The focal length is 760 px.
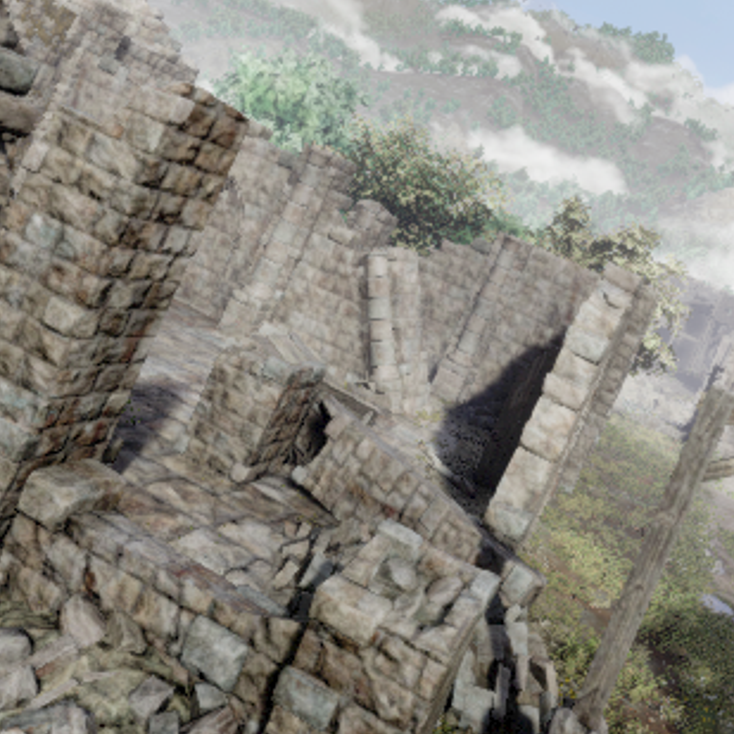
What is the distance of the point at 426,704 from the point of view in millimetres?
7078

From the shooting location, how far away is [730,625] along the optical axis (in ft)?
49.9

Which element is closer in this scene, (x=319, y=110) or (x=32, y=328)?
(x=32, y=328)

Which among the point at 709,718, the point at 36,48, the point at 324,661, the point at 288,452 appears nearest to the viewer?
the point at 324,661

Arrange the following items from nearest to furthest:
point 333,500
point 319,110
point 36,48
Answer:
1. point 333,500
2. point 36,48
3. point 319,110

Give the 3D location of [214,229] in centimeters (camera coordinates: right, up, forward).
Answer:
(-462, 448, 2475)

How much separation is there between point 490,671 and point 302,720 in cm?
358

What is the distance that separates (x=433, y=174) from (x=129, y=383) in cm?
2652

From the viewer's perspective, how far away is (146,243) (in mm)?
8480

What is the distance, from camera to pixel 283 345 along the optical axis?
67.0ft

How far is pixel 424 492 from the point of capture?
42.2ft

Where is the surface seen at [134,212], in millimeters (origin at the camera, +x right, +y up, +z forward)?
(-2295, 1621, 8092)

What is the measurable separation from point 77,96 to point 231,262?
8.10 metres

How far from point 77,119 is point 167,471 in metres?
6.34

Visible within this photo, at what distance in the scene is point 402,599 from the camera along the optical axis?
25.6ft

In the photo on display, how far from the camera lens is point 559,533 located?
17.0m

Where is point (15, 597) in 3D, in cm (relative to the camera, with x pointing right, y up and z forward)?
(-344, -222, 900)

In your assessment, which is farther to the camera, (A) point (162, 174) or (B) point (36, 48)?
(B) point (36, 48)

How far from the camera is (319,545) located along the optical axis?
11494mm

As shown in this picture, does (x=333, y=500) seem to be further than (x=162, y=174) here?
Yes

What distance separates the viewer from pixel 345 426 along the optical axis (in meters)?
13.7

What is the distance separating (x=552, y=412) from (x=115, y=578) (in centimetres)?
778

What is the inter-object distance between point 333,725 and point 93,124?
6.20 m
